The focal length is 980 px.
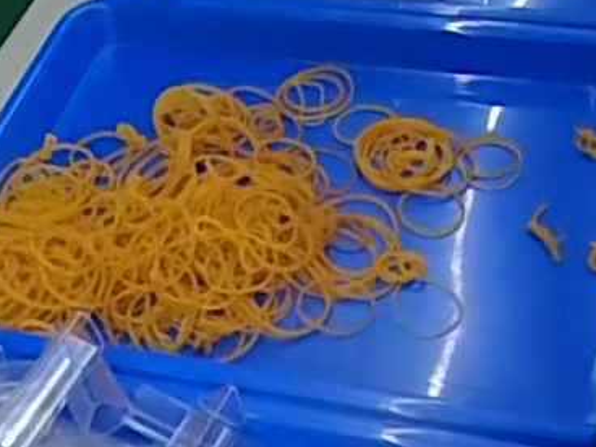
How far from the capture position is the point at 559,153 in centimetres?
49.9

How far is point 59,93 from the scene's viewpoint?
23.05 inches

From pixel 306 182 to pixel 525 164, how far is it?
111mm

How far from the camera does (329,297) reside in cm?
44.2

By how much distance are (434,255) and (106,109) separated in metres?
0.24

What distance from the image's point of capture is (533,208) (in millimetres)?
471

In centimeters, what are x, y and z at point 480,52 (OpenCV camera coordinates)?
(9.9, -9.3, 53.2)

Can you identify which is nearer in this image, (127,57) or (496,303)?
(496,303)

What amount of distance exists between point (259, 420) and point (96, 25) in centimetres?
28.0

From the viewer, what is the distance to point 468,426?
0.38m

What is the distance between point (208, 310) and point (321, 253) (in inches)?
2.39

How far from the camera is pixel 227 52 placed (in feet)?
1.82

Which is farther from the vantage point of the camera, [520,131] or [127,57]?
[127,57]

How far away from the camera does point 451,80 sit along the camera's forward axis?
534 mm

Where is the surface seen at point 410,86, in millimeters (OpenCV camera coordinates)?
(62, -75, 536)

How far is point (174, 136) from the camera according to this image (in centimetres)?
49.2

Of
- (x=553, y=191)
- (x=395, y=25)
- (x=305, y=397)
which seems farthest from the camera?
(x=395, y=25)

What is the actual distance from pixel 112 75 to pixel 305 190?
0.17 metres

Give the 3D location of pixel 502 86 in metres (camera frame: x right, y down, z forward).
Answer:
(0.111, -0.074, 0.528)

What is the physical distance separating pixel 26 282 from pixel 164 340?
0.217 feet

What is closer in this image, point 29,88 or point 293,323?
point 293,323

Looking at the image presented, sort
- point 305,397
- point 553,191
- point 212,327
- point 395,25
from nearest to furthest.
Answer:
point 305,397 < point 212,327 < point 553,191 < point 395,25

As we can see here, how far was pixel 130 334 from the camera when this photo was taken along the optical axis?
43.6cm
